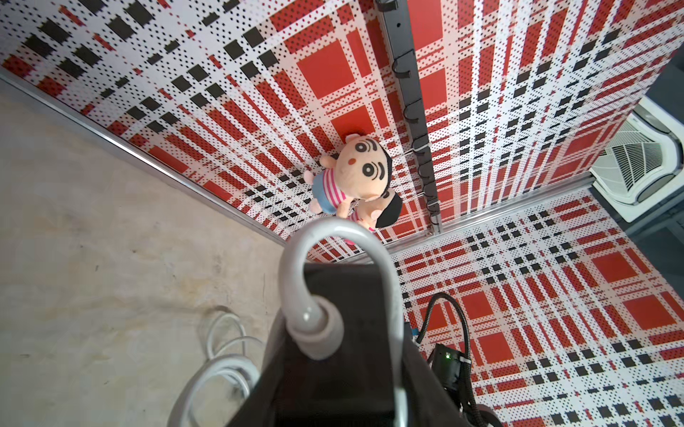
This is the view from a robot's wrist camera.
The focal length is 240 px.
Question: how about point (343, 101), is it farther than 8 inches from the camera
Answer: yes

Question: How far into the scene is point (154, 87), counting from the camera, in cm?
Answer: 36.5 centimetres

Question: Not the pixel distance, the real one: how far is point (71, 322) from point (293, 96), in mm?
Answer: 396 millimetres

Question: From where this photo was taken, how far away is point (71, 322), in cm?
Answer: 26.9 centimetres

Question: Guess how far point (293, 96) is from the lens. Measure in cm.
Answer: 40.8 centimetres

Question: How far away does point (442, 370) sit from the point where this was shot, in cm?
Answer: 46.3 centimetres

